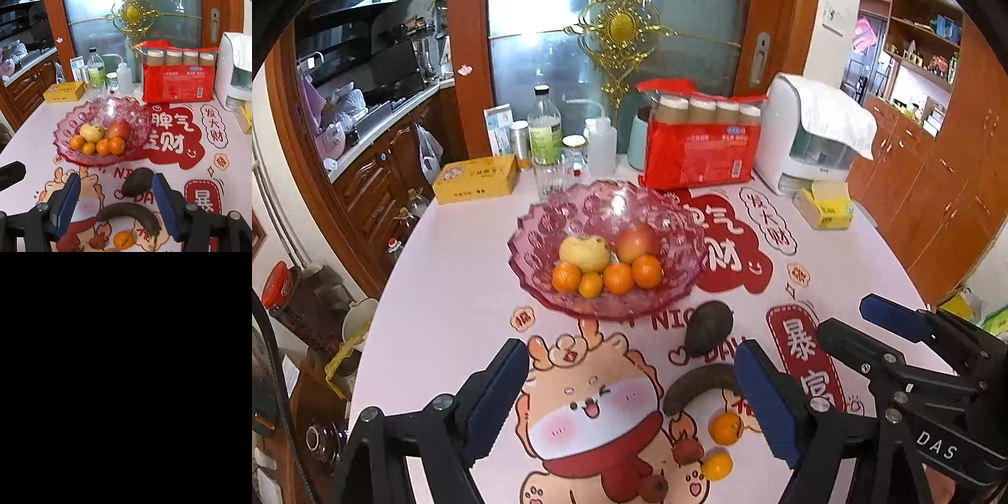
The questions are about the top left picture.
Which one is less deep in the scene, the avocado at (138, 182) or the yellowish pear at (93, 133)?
avocado
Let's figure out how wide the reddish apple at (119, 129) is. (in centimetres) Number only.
6.3
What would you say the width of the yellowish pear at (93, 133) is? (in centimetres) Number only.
4.9
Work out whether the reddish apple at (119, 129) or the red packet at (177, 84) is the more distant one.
red packet
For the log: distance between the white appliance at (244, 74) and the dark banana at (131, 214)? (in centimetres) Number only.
55.3
